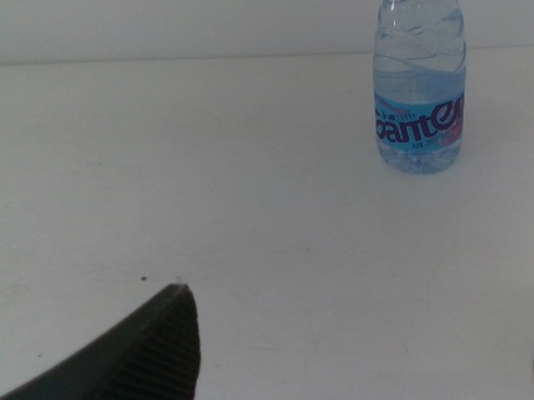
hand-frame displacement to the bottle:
Right by 4.3 centimeters; up by 2.8 centimeters; forward by 26.2 centimeters
